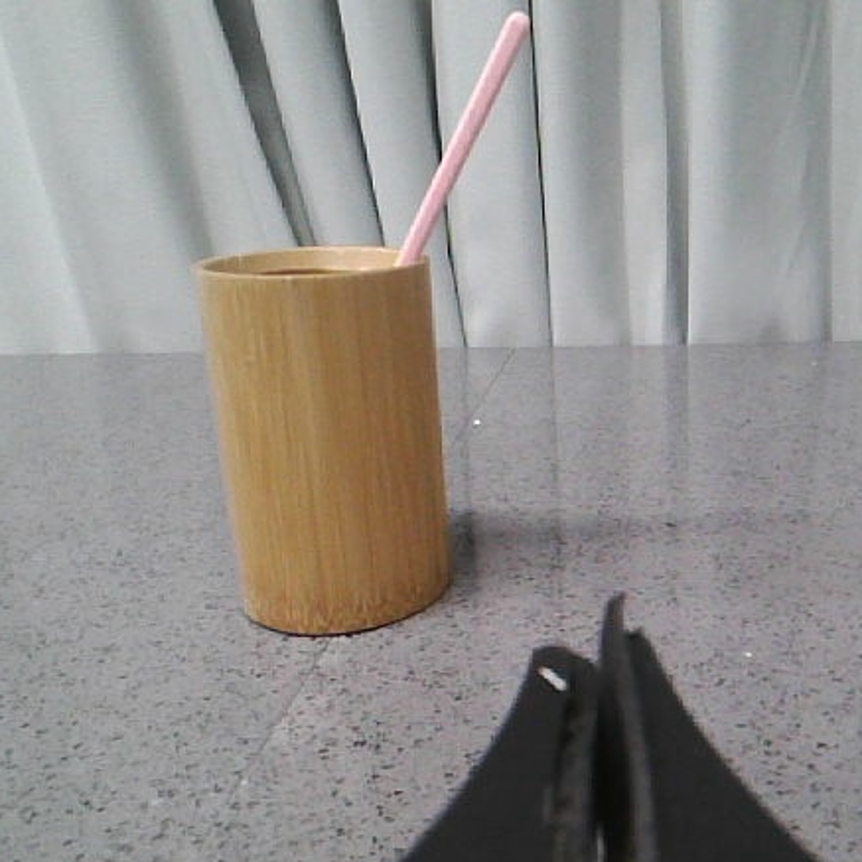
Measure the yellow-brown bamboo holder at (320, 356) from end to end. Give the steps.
Real span ≈ 15.0 cm
Edges: (309, 249), (354, 629)
Apparent span = √((354 − 309)² + (629 − 249)²) = 383 px
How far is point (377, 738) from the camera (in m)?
0.29
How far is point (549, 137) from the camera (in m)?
0.73
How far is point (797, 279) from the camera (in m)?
0.76
